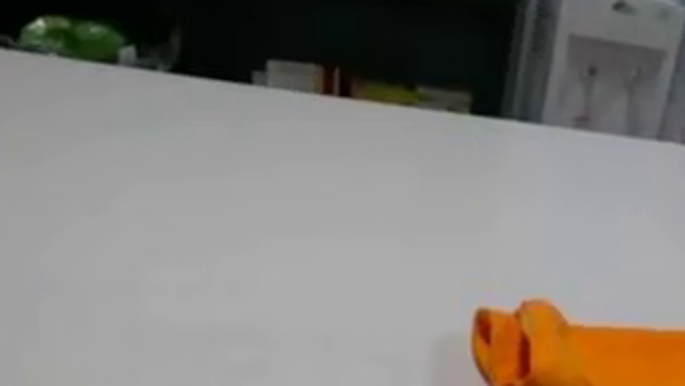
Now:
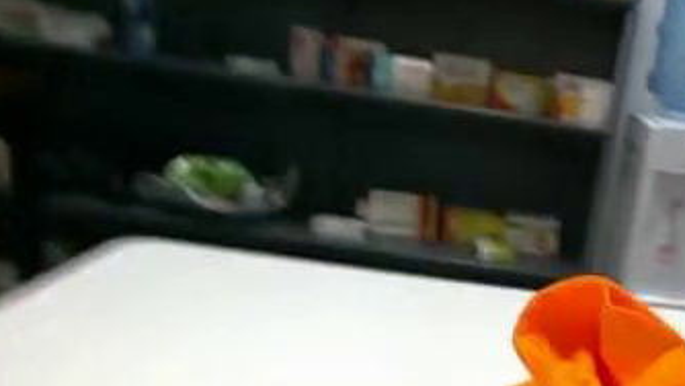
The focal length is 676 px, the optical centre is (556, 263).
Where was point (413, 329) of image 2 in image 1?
[305, 135]
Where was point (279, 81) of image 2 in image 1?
out of view
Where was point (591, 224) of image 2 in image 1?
[505, 98]
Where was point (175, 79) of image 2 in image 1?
out of view
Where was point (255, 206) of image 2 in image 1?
hidden
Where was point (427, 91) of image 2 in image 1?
out of view
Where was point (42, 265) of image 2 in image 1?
out of view
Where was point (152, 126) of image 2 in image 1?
out of view
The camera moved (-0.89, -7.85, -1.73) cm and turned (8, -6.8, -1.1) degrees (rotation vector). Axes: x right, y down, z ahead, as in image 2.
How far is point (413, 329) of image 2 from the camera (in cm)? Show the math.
Same point in image 1: (305, 135)
Lens distortion: small
With the camera's turn undone = (305, 135) rotated by (-8, 6.8, 1.1) degrees = (398, 230)
Disparity in y = 230 − 329 = -99 px
Pixels from centre = 230 − 263 = -33 px
Depth = (focal length × move down − pixels from centre × move ahead) ÷ disparity = (676 × (-7.85) − (-33) × (-1.73)) ÷ (-99) = (-5306.6 − 57.09) ÷ (-99) = -5363.69 ÷ (-99) = 54.2 cm
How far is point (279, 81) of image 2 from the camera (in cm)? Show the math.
Same point in image 1: out of view, so can't triangulate
Estimated depth ≈ 159.4 cm
